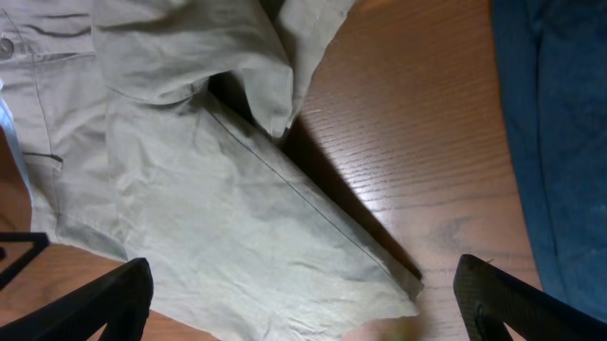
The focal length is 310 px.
- end effector to the cloth at pixel (167, 185) axial (mm): 175
- fingertip-to-cloth at pixel (167, 185) lateral offset (mm): left 122
